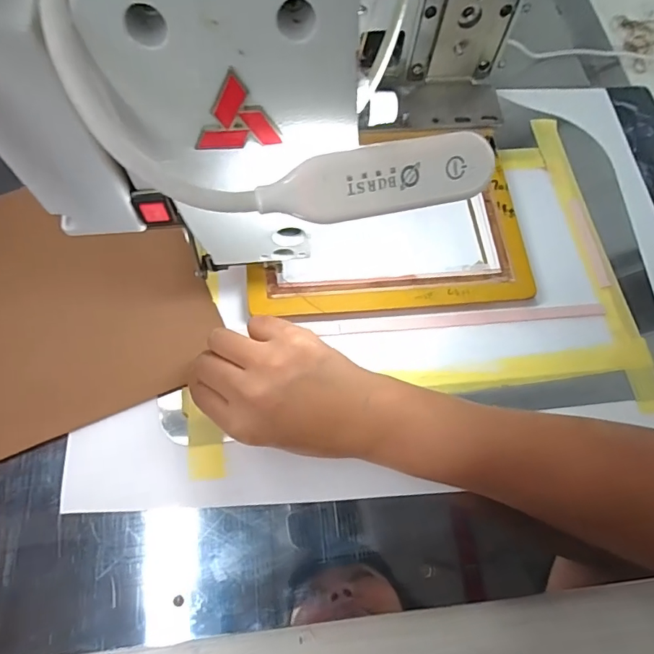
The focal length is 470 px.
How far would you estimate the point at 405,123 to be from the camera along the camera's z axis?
415mm

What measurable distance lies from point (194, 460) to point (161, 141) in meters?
0.219

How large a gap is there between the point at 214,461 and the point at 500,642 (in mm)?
226

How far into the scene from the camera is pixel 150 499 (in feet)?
1.035

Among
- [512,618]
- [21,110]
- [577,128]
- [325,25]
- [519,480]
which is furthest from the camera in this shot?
[577,128]

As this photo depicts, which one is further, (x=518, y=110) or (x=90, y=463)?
(x=518, y=110)

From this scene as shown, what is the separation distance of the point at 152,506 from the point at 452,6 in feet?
1.456

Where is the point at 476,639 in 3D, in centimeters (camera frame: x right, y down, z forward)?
(9.9, 20.7, 30.9)

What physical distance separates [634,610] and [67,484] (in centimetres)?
39.4

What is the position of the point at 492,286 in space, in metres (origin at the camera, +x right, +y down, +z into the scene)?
(0.132, -0.033, 0.372)

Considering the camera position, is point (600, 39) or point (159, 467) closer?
point (159, 467)

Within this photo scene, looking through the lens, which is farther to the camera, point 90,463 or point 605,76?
point 605,76

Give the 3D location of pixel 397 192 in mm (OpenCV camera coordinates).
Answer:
(31, -59, 203)

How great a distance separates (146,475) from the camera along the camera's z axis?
32.2 centimetres

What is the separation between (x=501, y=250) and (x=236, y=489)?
0.917ft

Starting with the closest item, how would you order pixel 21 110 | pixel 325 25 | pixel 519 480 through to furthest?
1. pixel 325 25
2. pixel 21 110
3. pixel 519 480

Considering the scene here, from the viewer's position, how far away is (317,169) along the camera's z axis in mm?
192

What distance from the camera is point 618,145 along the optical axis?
464mm

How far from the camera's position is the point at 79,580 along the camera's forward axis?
304 millimetres

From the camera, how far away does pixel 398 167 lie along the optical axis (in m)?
0.199

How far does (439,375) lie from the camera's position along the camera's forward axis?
1.174 feet

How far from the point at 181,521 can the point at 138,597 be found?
5.1 centimetres

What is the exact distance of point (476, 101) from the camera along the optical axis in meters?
0.435
